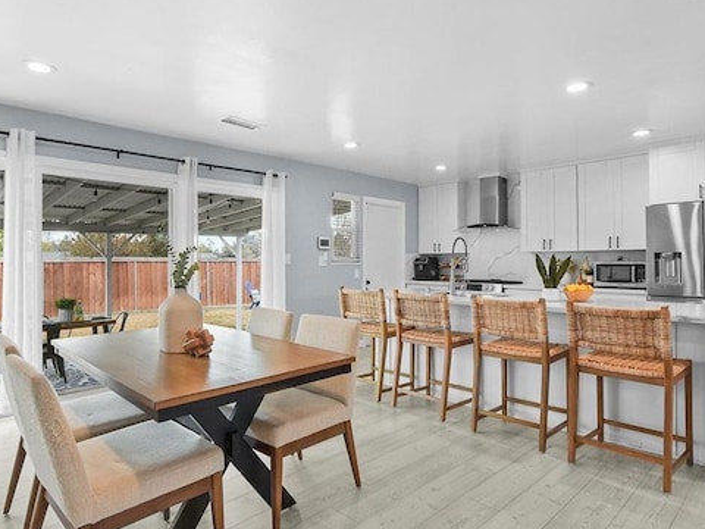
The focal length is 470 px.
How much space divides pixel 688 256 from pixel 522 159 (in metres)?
1.90

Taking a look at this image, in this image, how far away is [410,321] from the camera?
3.79m

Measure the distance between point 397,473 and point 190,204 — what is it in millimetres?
3114

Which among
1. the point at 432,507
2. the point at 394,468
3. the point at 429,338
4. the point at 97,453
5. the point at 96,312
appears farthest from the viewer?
the point at 96,312

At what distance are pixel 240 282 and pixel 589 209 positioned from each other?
419 cm

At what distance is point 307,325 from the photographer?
2744mm

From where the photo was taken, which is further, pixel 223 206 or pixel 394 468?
pixel 223 206

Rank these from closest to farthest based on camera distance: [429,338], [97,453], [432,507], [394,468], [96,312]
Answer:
[97,453] < [432,507] < [394,468] < [429,338] < [96,312]

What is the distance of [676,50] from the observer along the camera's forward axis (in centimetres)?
279

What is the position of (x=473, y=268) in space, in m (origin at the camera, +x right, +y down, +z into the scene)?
(1.75, 0.05, 7.02)

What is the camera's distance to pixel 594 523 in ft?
7.46

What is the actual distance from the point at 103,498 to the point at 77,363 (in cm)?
83

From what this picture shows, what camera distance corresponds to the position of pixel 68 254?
4.31 m

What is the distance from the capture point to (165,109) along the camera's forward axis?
146 inches

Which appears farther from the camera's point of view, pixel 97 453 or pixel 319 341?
pixel 319 341

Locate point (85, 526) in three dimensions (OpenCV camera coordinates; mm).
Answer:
(-843, 827, 1453)

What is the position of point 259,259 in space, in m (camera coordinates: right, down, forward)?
(-1.12, -0.06, 5.57)

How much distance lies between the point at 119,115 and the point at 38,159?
734mm

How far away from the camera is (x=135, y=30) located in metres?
2.42

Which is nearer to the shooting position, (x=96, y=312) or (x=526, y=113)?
(x=526, y=113)

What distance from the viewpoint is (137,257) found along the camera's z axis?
16.3ft

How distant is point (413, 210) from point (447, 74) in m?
4.31

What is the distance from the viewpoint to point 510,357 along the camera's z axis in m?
3.10
